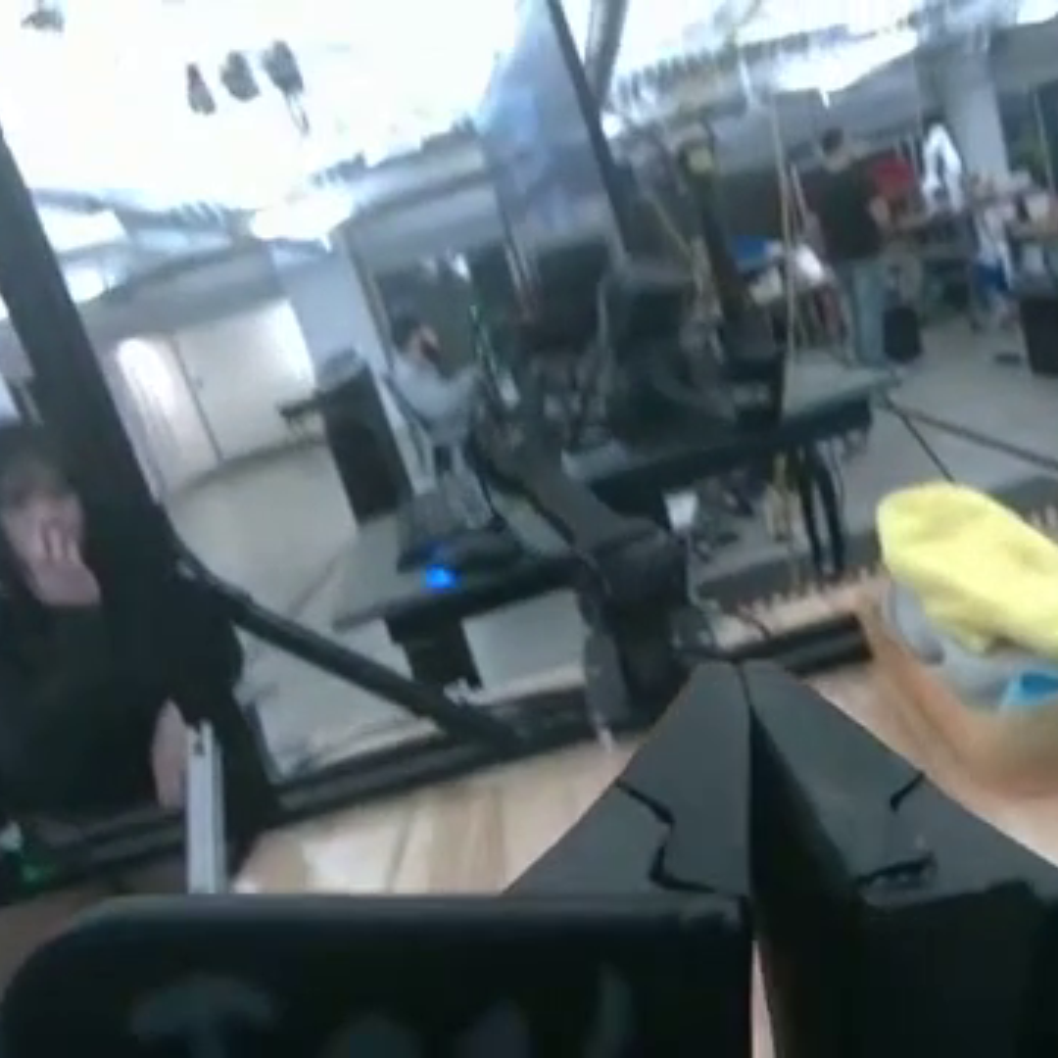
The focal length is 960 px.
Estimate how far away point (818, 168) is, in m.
4.52
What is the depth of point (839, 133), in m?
4.49
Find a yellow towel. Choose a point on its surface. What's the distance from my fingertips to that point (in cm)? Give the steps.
Where the fingertips would meet: at (727, 698), depth ~ 10.9 cm
Yellow towel: at (1006, 589), depth ~ 61.7 cm
Forward = object depth - fingertip depth = 61.7 - 10.9 = 50.8 cm
Right of the fingertips ~ 23.0 cm
Down from the fingertips ~ 1.6 cm
Distance = sqrt(forward**2 + right**2 + down**2) = sqrt(50.8**2 + 23.0**2 + 1.6**2) = 55.8 cm
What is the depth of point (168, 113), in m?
3.68
